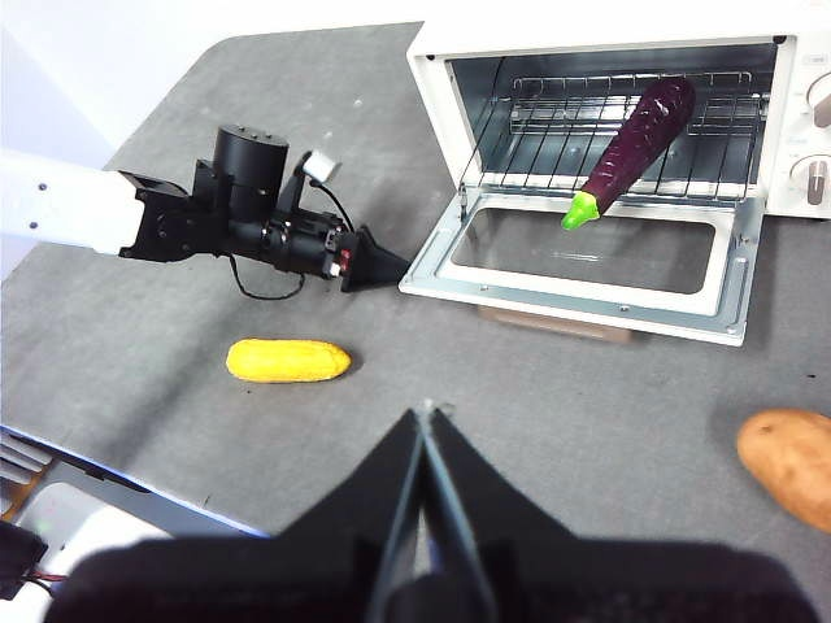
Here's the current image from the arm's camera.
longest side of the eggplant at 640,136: 0.146 m
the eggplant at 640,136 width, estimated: 0.037 m
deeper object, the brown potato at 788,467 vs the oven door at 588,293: the oven door
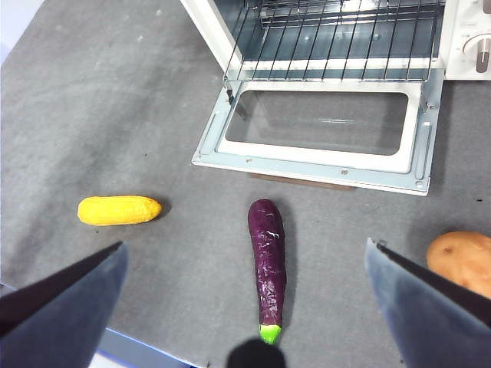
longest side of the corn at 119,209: 0.129 m
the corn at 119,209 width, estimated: 0.041 m
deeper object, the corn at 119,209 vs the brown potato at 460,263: the corn
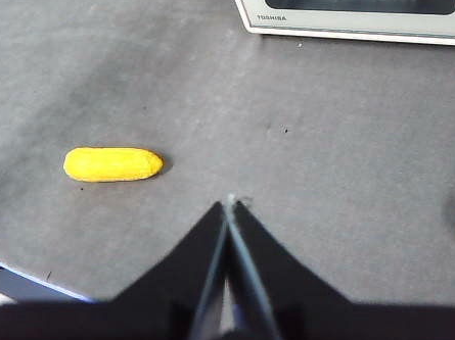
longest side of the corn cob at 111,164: 0.134 m
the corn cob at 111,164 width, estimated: 0.042 m
